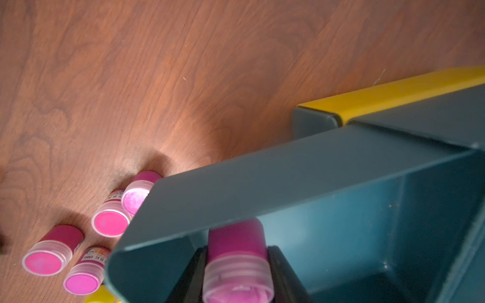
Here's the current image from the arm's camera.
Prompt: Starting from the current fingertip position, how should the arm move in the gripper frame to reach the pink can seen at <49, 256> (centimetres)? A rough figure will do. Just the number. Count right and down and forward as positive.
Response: -19, 7, 5

